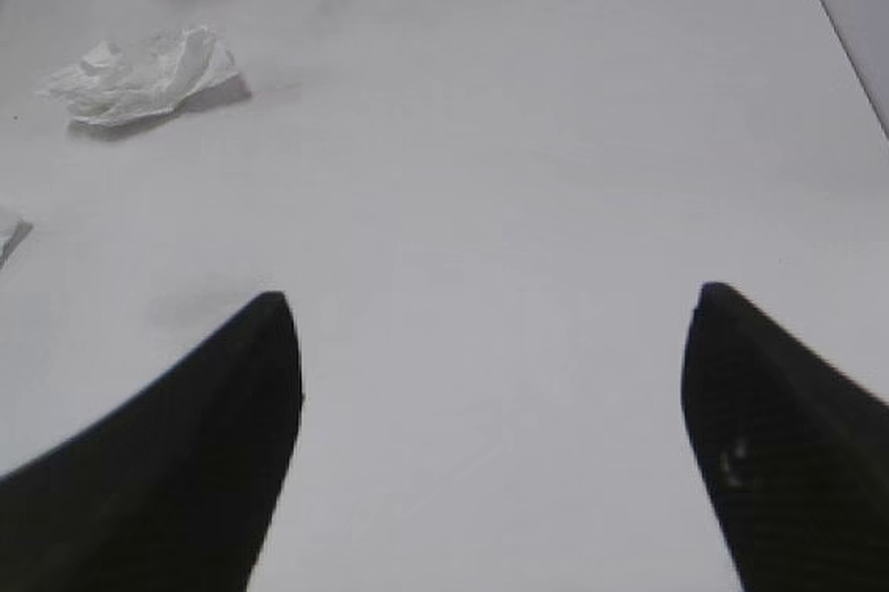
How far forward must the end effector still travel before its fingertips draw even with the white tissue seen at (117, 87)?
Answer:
around 32.6 centimetres
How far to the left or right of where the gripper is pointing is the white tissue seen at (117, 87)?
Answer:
20.8 centimetres to the left
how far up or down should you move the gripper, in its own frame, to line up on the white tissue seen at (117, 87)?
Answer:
5.5 centimetres down
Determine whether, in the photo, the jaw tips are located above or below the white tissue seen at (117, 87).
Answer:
below
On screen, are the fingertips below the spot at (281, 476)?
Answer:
no
